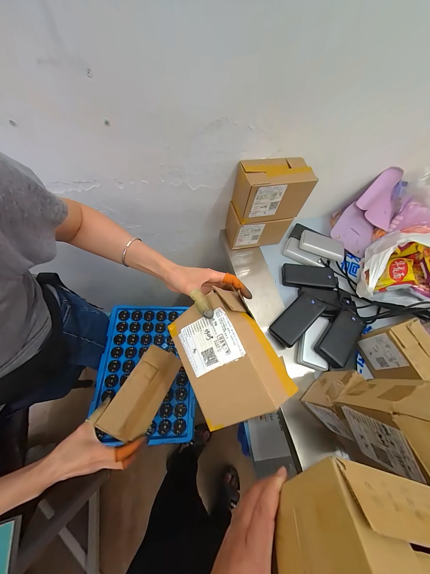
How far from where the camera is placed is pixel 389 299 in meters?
0.539

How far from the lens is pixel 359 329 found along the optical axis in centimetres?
50.4

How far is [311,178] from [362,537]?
1.849 feet

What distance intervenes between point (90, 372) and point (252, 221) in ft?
3.977

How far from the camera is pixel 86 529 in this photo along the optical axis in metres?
0.883

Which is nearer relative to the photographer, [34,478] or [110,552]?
[34,478]

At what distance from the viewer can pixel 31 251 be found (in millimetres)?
219

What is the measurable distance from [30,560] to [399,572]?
86.0 cm

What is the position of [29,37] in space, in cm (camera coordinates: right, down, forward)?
(-24.3, -32.6, 24.6)

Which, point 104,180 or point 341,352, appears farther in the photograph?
point 341,352

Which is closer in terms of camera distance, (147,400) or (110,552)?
(147,400)

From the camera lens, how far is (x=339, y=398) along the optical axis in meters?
0.349

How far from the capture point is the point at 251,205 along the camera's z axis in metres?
0.476

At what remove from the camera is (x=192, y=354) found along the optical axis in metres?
0.306

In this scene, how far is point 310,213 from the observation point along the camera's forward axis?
0.745 m

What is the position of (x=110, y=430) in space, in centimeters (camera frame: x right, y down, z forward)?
(-19.2, 26.5, 34.6)

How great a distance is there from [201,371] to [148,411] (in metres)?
0.185

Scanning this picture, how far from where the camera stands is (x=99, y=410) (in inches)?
14.24

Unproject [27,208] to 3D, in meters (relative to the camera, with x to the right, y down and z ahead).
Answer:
(-0.186, -0.078, 0.187)

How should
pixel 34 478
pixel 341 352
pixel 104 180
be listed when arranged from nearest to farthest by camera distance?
pixel 34 478
pixel 104 180
pixel 341 352

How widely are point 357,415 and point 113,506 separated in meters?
1.283

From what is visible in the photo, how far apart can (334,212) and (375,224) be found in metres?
0.141

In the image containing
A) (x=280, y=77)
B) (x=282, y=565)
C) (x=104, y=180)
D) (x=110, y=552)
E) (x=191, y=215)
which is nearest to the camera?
(x=282, y=565)
